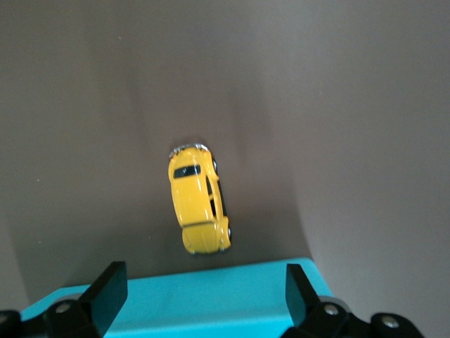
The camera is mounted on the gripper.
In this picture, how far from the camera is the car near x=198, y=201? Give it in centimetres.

24.6 cm

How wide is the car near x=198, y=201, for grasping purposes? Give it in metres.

0.048 m

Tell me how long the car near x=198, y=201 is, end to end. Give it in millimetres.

109 mm

